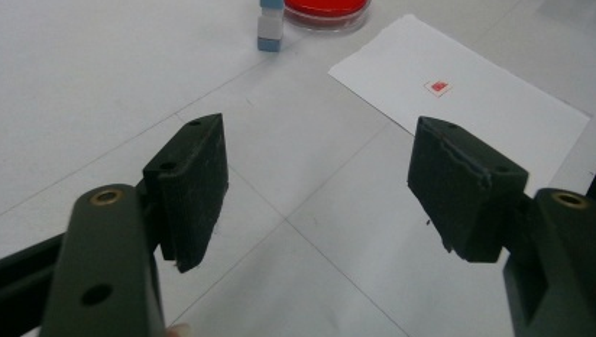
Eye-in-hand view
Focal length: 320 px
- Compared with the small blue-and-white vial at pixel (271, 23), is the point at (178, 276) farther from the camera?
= No
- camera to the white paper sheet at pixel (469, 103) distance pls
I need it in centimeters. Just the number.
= 20.8
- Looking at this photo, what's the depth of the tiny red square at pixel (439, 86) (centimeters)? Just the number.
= 21.4
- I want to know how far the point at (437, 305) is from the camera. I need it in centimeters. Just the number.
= 13.7
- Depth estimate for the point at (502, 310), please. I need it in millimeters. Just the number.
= 138
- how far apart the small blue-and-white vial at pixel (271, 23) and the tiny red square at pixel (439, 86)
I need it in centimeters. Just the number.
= 12.0
